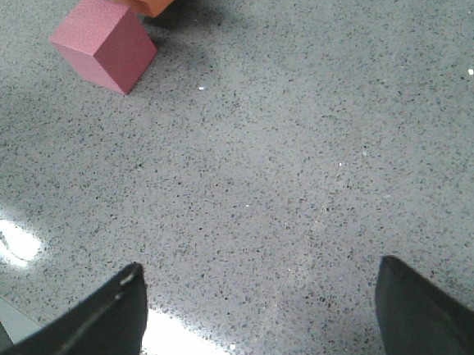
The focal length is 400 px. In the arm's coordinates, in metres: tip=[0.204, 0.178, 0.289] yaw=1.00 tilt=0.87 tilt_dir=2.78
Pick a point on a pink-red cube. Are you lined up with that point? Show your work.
Pink-red cube: at (101, 38)
Spot straight below the gripper: (336, 348)
Gap right in the picture ≈ -0.172 m
Gap up in the picture ≈ 0.255 m
Picture right, in the arm's axes = (cos(yaw), sin(yaw)) = (cos(1.00), sin(1.00)) = (0.540, 0.841)
Picture up, in the arm's axes = (-sin(yaw), cos(yaw)) = (-0.841, 0.540)
Move = gap right · picture right + gap up · picture up = -0.172 · (0.540, 0.841) + 0.255 · (-0.841, 0.540) = (-0.307, -0.007) m
Goal = tip + move = (0.204, 0.178) + (-0.307, -0.007) = (-0.103, 0.171) m
Length of the move = √((-0.307)² + (-0.007)²) = 0.307 m
Lined up (within 0.02 m)? 0.307 ≥ 0.02, so no
